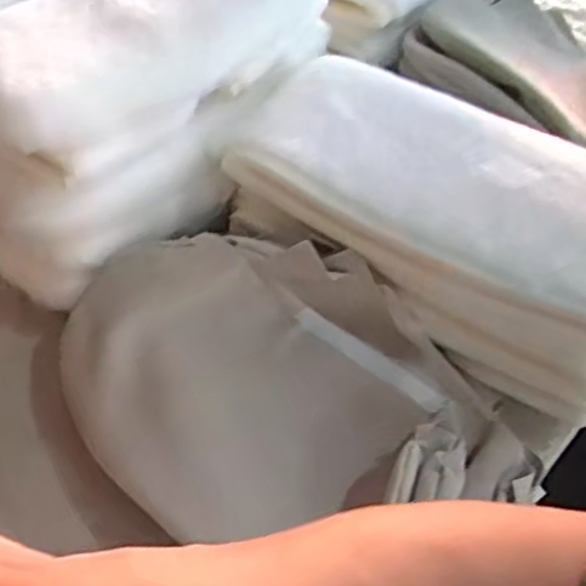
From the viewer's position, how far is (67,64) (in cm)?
74.0

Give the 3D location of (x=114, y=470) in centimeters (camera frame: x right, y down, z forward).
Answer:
(-17.0, 16.9, 73.3)

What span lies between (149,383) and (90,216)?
18.8cm

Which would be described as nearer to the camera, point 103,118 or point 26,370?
point 103,118

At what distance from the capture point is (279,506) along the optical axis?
2.382ft

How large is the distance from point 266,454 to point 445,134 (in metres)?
0.389

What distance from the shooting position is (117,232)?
0.829 metres

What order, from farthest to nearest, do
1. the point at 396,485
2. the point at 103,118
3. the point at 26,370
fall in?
the point at 26,370, the point at 103,118, the point at 396,485

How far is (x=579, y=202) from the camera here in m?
0.772

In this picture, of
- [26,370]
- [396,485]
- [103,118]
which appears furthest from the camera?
[26,370]

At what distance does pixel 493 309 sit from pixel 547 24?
1.560 feet

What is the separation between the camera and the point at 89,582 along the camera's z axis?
26.6 cm

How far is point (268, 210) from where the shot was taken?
0.877 m

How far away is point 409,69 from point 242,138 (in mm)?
282

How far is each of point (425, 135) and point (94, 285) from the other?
0.384 metres

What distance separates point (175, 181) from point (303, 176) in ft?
0.458

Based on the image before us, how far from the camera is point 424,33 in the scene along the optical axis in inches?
39.54

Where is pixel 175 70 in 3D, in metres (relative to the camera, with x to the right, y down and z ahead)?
(-0.119, -0.224, 0.795)

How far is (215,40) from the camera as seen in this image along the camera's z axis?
82.9 cm

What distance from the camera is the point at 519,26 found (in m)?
1.054

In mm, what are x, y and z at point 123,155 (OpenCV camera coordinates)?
(-174, -140, 798)

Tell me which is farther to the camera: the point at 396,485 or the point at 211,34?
the point at 211,34
